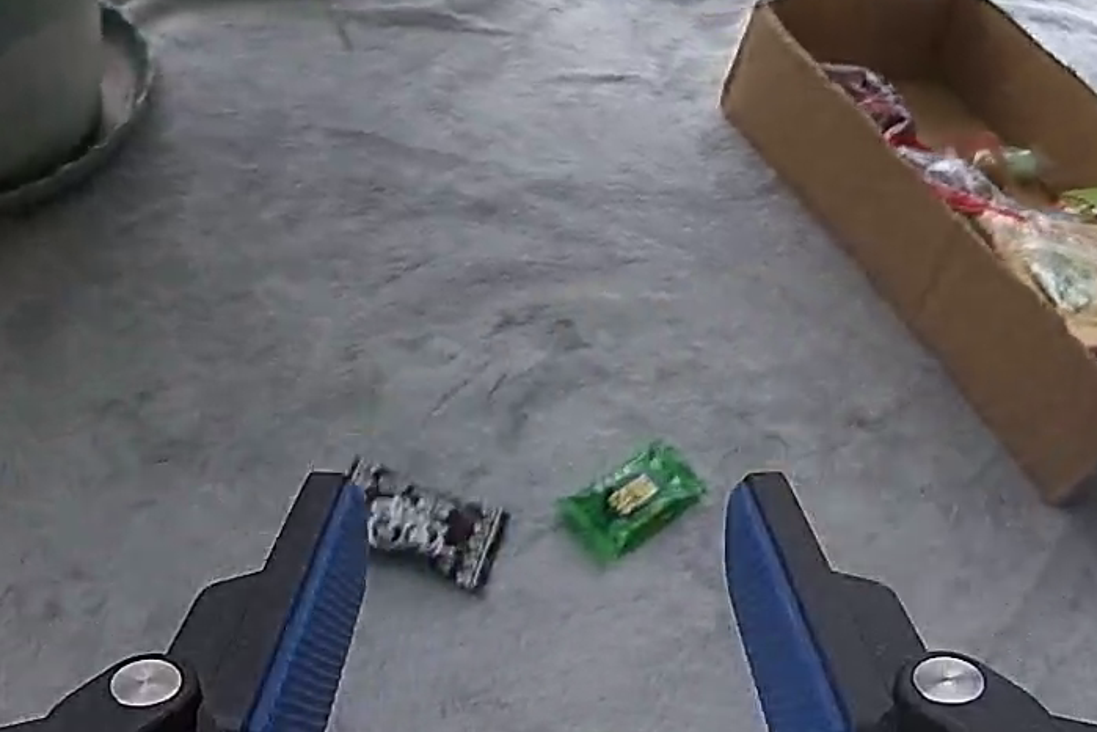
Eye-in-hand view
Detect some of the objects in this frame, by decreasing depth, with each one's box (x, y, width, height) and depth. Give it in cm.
green candy packet: [559, 441, 149, 123]; 30.5 cm
black candy packet: [348, 460, 160, 134]; 28.2 cm

